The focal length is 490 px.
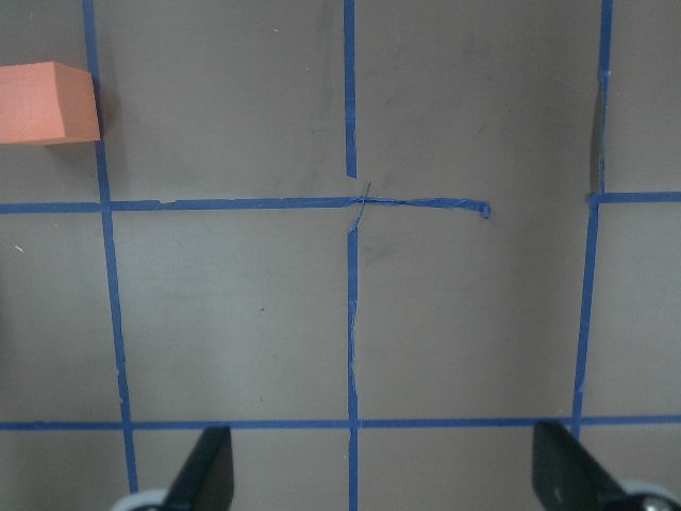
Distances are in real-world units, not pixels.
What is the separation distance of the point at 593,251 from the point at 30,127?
1.763ft

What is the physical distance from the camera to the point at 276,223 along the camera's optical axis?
0.497 meters

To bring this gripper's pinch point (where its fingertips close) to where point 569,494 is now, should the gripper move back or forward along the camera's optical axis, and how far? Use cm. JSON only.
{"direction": "back", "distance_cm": 3.9}

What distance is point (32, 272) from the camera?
51.1 cm

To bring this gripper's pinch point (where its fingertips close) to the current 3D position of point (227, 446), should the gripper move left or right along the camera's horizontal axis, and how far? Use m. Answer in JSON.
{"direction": "left", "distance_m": 0.044}

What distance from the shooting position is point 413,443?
54.1cm

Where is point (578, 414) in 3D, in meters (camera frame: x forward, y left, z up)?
(0.530, -0.253, -0.171)

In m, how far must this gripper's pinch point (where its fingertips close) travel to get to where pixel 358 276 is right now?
0.348

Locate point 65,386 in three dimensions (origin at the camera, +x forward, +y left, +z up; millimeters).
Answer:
(537, 302, -143)

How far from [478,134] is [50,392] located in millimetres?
526

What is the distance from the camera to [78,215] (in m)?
0.499

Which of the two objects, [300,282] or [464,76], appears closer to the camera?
[464,76]

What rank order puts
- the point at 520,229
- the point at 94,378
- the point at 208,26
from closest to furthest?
1. the point at 208,26
2. the point at 520,229
3. the point at 94,378

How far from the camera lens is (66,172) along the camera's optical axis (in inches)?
19.32

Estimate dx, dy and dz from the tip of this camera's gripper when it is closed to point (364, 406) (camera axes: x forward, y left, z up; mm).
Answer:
(373, -12, -104)

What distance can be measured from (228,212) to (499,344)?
0.311 metres

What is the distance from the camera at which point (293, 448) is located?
0.545 meters

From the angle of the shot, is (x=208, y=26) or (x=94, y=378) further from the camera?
(x=94, y=378)

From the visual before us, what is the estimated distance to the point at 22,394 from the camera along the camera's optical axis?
21.25 inches

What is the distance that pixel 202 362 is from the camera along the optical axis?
52.8 cm

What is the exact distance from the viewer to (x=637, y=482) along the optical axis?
1.791 ft

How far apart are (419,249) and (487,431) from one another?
216 mm

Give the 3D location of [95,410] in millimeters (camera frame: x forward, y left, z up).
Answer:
(542, 271, -170)

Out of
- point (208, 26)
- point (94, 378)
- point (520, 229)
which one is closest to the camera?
point (208, 26)

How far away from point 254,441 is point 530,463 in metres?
0.304

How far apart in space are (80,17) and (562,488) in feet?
1.753

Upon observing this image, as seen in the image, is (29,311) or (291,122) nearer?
(291,122)
